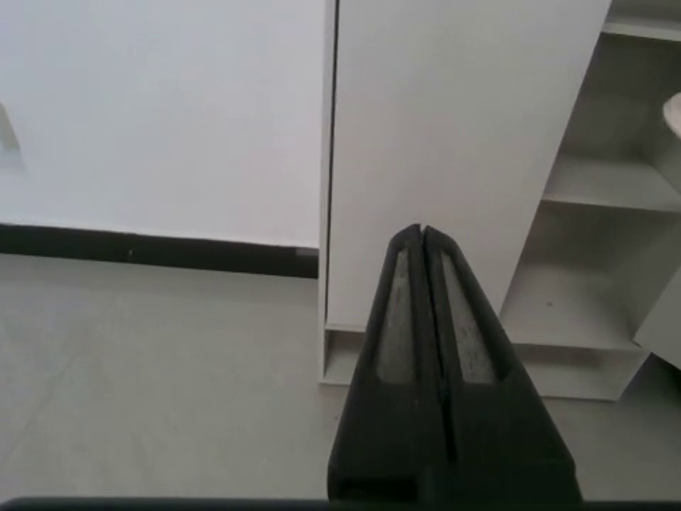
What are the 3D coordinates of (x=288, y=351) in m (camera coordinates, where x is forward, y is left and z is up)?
(0.853, 0.093, -0.174)

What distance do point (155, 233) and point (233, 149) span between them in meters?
0.26

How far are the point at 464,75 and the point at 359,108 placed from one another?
0.12m

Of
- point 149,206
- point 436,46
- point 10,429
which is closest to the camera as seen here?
point 436,46

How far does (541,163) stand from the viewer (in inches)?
21.08

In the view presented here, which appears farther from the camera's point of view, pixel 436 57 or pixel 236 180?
pixel 236 180

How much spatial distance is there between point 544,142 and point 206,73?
0.56 metres

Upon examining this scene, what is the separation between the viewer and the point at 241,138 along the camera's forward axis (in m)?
0.84

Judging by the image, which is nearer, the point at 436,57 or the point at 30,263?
the point at 436,57

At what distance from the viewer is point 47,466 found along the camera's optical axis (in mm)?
693

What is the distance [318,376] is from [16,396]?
0.48 meters

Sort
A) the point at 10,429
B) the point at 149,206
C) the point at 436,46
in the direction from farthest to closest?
the point at 149,206, the point at 10,429, the point at 436,46

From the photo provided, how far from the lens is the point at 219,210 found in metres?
0.93

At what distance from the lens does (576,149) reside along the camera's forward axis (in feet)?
2.42

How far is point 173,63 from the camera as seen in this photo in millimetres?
781

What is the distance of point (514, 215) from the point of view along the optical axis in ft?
1.90

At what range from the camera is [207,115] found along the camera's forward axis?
2.705 feet

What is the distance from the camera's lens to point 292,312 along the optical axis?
0.92 m

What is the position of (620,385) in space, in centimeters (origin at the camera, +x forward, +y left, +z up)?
(79.5, -51.3, -23.8)

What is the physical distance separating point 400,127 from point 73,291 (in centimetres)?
74.9

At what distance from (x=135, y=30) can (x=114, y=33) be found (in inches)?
1.38

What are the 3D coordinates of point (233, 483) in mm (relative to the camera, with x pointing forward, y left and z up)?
(678, 154, -330)

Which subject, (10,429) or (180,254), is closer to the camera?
(10,429)
